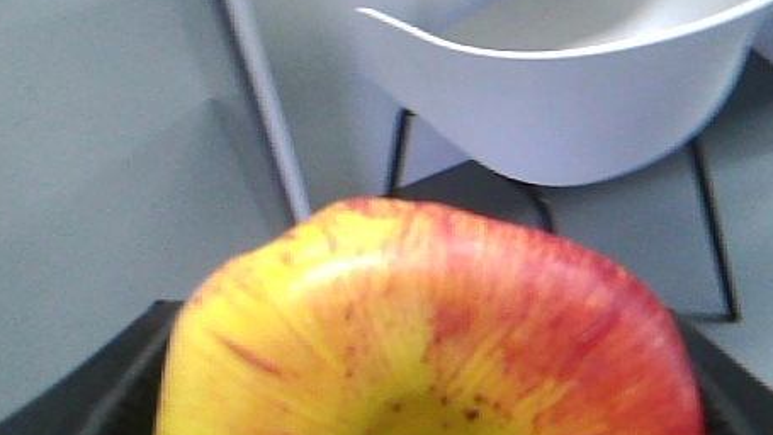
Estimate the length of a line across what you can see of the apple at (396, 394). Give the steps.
True size ≈ 6.1 cm
Edges: (162, 394), (699, 394)
Size in pixels = 699 − 162 = 537 px
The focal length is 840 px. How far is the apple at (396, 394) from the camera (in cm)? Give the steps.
Distance from the camera = focal length × true size / size in pixels = 840 × 6.1 / 537 = 9.5 cm
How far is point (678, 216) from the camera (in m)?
1.613
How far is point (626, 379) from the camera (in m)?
0.095
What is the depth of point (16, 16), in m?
2.228
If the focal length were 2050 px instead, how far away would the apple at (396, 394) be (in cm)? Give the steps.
Distance from the camera = focal length × true size / size in pixels = 2050 × 6.1 / 537 = 23.3 cm
